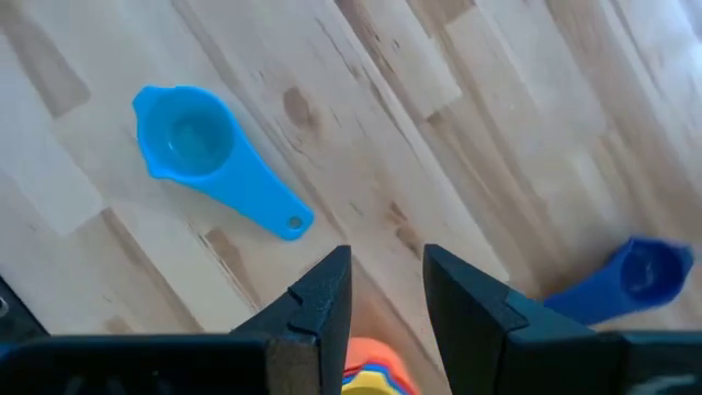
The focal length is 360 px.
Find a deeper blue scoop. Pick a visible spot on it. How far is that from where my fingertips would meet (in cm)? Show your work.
Where the fingertips would meet: at (392, 259), depth: about 10.9 cm
Deeper blue scoop: at (647, 269), depth: about 27.3 cm
Forward = object depth - fingertip depth = 27.3 - 10.9 = 16.4 cm
Right of the fingertips: about 21.5 cm
Down from the fingertips: about 3.7 cm
Total distance = sqrt(forward^2 + right^2 + down^2) = sqrt(16.4^2 + 21.5^2 + 3.7^2) = 27.3 cm
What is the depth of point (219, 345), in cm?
3.4
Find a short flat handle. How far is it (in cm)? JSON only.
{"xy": [261, 199], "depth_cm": 24.6}
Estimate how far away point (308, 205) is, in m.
0.269
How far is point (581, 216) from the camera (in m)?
0.282
